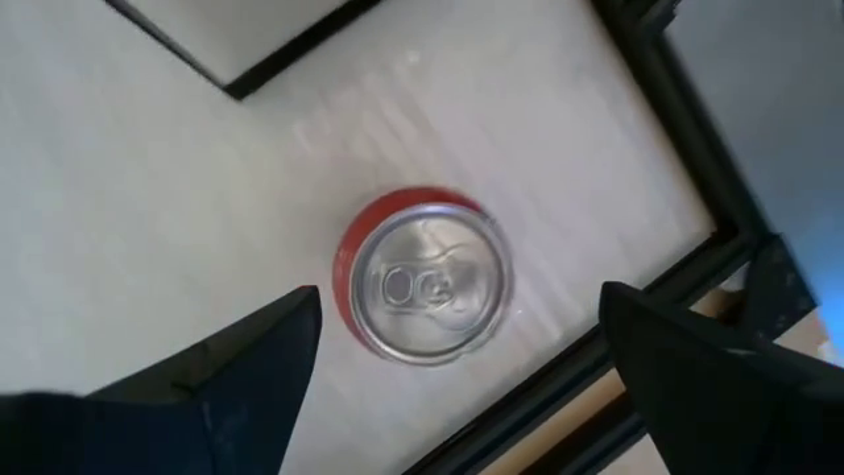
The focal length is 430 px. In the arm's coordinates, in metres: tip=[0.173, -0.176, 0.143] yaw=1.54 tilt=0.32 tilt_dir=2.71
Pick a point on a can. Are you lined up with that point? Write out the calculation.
Can: at (423, 265)
Spot straight below the gripper: (440, 286)
Error right in the image ≈ -0.005 m
Error up in the image ≈ 0.007 m
Image right, in the arm's axes = (cos(yaw), sin(yaw)) = (cos(1.54), sin(1.54)) = (0.031, 1.000)
Image up, in the arm's axes = (-sin(yaw), cos(yaw)) = (-1.000, 0.031)
Move = error right × image right + error up × image up = -0.005 × (0.031, 1.000) + 0.007 × (-1.000, 0.031) = (-0.007, -0.005) m
Goal = tip + move = (0.173, -0.176) + (-0.007, -0.005) = (0.166, -0.181) m
Length of the move = √((-0.007)² + (-0.005)²) = 0.009 m
Lined up (within 0.02 m)? 0.009 < 0.02, so yes
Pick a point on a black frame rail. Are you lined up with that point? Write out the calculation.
Black frame rail: at (743, 242)
Spot straight below the gripper: (440, 286)
Error right in the image ≈ 0.231 m
Error up in the image ≈ 0.005 m
Image right, in the arm's axes = (cos(yaw), sin(yaw)) = (cos(1.54), sin(1.54)) = (0.031, 1.000)
Image up, in the arm's axes = (-sin(yaw), cos(yaw)) = (-1.000, 0.031)
Move = error right × image right + error up × image up = 0.231 × (0.031, 1.000) + 0.005 × (-1.000, 0.031) = (0.002, 0.231) m
Goal = tip + move = (0.173, -0.176) + (0.002, 0.231) = (0.175, 0.055) m
Length of the move = √(0.002² + 0.231²) = 0.231 m
Lined up (within 0.02 m)? 0.231 ≥ 0.02, so no
